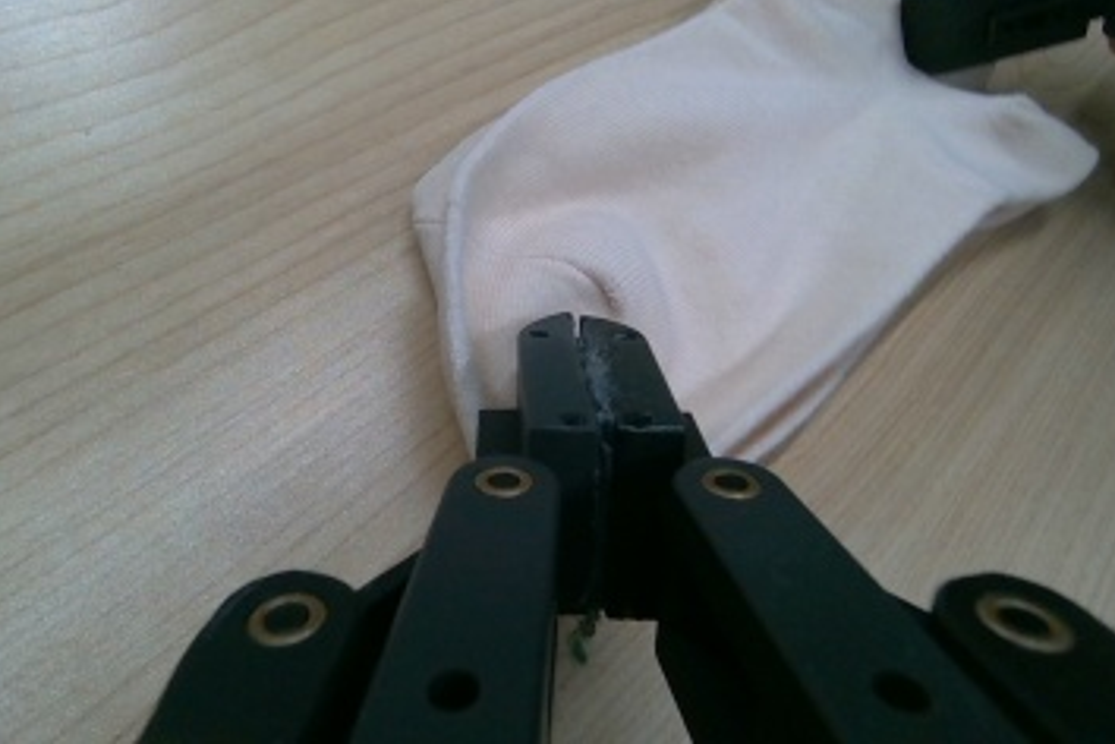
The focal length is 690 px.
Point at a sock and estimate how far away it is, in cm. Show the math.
Pixel: (719, 190)
Opposite edges: (577, 70), (846, 374)
Size in pixels = sqrt((846 - 577)^2 + (374 - 70)^2) = 406 px
Physical size: about 7.9 cm
Distance from the camera = focal length * physical size / size in pixels = 690 * 7.9 / 406 = 13.4 cm
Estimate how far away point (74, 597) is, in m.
0.085
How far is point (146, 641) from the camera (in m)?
0.085
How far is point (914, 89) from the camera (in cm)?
18.0
